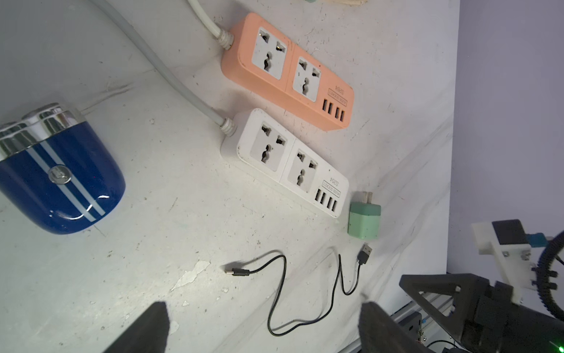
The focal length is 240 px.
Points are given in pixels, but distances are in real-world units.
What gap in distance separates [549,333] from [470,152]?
455 millimetres

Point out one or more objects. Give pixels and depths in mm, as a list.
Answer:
- white table (36, 303): 156 mm
- electric shaver (52, 178): 135 mm

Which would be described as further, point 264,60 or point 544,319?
point 544,319

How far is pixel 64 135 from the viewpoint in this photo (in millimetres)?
139

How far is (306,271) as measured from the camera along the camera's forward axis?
0.32m

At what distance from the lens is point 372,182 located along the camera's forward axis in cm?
39.9

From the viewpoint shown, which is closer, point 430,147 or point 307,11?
point 307,11

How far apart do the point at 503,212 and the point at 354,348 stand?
0.46 metres

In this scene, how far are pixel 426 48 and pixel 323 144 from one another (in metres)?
0.33

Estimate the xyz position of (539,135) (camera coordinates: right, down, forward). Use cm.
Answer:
(51.9, -7.7, 52.8)

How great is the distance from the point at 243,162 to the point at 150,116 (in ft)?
0.29

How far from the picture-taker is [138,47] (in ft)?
0.61

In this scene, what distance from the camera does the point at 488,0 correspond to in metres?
0.58

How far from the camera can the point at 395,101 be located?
0.43 meters

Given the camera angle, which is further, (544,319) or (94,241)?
(544,319)

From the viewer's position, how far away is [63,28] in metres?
0.16

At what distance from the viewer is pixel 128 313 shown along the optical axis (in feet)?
0.63

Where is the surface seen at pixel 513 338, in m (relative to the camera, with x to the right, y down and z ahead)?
(0.237, 0.155, 0.265)
